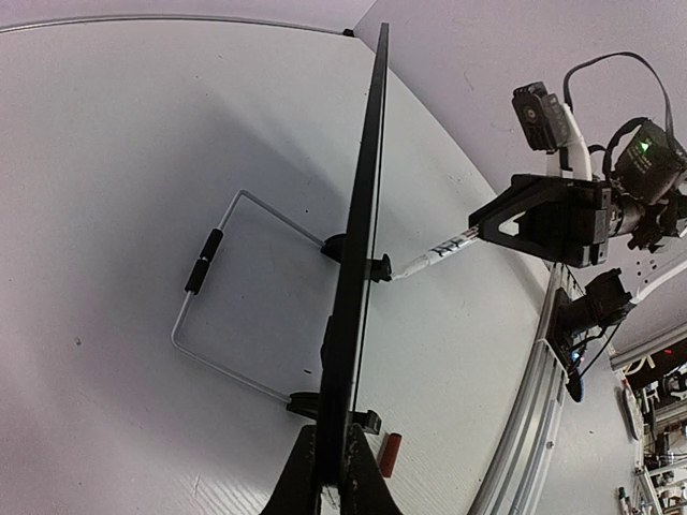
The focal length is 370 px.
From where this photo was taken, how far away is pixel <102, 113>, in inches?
The camera is 11.0 inches from pixel <102, 113>.
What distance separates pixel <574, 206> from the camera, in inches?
Maybe 9.5 inches.
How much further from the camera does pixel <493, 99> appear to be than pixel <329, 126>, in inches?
That's about 8.6 inches.
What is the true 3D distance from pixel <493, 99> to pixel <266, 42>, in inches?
It comes to 19.2 inches.
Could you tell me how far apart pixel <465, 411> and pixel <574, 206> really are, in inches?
The distance is about 9.5 inches.
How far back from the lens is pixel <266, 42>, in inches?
Looks like 20.3 inches.
